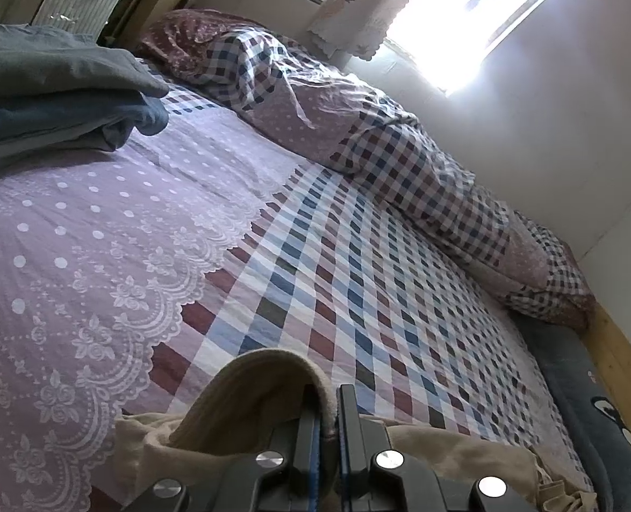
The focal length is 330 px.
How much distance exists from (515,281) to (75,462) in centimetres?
121.8

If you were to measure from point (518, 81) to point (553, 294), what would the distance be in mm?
946

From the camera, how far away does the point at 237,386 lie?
0.113 metres

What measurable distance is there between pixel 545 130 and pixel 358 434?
1675 millimetres

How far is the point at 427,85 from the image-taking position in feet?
3.987

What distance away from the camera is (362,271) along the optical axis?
494 mm

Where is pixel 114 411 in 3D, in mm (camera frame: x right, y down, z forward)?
(-106, 76, 134)

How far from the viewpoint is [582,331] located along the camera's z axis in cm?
109.7

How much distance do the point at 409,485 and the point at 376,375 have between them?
0.237m

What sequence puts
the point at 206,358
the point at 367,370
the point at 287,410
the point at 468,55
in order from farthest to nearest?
the point at 468,55 → the point at 367,370 → the point at 206,358 → the point at 287,410

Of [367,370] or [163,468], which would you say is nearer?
[163,468]

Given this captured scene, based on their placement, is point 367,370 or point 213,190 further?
point 213,190

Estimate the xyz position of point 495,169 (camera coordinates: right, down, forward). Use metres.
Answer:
(0.806, -0.426, 1.321)

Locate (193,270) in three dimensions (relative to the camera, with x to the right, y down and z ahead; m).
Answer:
(-0.093, 0.009, 0.241)

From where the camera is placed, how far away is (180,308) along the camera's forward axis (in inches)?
8.10

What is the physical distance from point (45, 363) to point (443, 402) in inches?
14.47

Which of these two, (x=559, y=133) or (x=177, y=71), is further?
(x=559, y=133)

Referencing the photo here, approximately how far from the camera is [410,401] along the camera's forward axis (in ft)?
0.948

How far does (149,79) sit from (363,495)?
0.377 metres

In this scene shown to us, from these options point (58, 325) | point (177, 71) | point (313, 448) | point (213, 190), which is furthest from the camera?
point (177, 71)

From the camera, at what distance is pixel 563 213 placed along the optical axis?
135.0cm

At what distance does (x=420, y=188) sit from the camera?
0.896m

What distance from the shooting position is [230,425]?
0.115 metres
